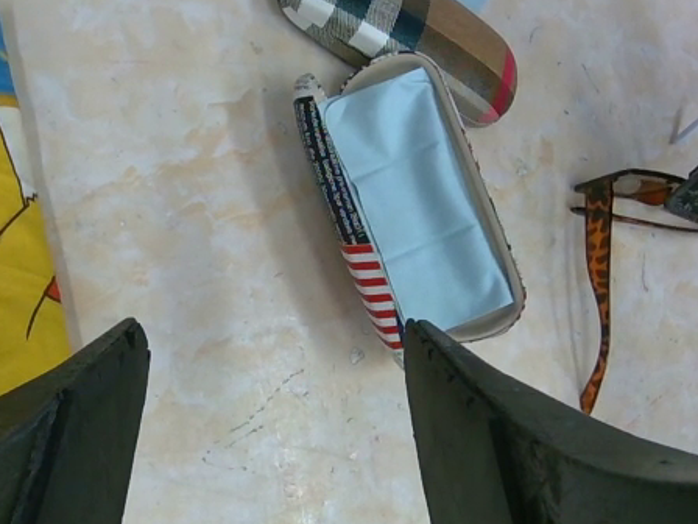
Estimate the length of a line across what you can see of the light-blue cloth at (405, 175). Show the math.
Physical span: about 13.6 cm
Endpoints: (372, 86), (462, 323)
Apparent span = sqrt((462 - 372)^2 + (323 - 86)^2) = 254 px
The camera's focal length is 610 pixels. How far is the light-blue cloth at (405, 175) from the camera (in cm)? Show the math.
Depth = focal length * physical span / apparent span = 610 * 13.6 / 254 = 32.7 cm
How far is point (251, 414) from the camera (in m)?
0.303
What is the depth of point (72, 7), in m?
0.299
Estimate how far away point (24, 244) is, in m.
0.255
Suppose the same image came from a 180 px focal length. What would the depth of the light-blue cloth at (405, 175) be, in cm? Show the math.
Depth = focal length * physical span / apparent span = 180 * 13.6 / 254 = 9.6 cm
